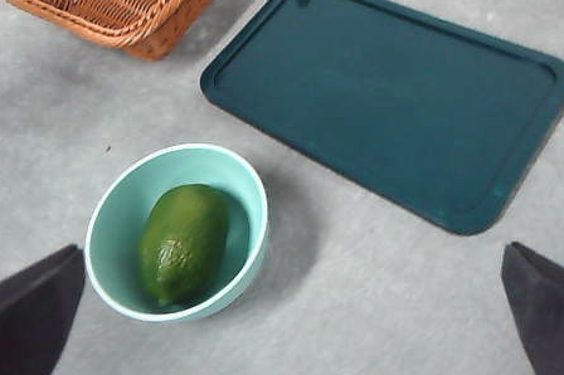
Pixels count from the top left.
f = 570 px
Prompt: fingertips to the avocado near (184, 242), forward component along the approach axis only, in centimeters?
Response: around 20.6 centimeters

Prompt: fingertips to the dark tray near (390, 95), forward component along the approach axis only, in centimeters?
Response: around 31.7 centimeters

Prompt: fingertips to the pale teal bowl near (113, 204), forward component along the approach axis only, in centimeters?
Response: around 23.3 centimeters

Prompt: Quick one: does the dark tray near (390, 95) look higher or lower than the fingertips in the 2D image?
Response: higher

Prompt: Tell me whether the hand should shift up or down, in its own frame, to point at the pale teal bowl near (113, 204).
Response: down

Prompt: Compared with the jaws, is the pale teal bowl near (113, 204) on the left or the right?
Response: left

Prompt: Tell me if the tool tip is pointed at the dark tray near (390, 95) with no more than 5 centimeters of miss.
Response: no

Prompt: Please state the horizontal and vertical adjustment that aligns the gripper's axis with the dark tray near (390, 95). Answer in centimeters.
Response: 7.6 centimeters to the right, 6.6 centimeters down

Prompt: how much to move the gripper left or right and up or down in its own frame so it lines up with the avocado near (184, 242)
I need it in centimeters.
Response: 7.0 centimeters to the left, 12.8 centimeters down

